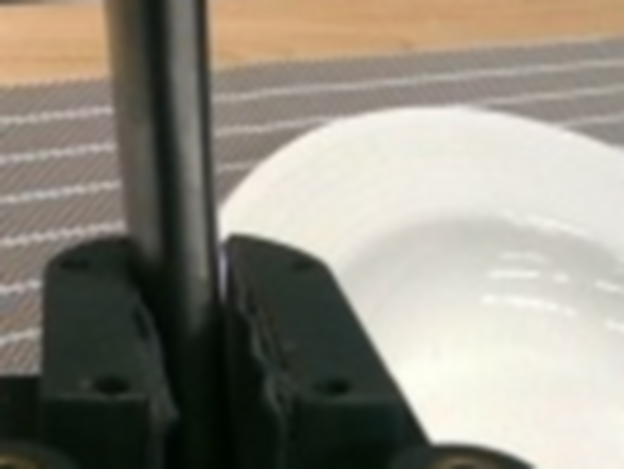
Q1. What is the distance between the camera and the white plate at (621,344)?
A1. 0.285m

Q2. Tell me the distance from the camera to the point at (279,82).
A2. 0.316m

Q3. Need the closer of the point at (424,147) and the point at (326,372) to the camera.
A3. the point at (326,372)

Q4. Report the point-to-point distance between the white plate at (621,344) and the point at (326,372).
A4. 0.215m

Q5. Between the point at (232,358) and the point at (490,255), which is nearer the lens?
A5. the point at (232,358)

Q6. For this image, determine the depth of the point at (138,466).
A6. 0.079m

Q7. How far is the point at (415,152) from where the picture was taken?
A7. 0.264m

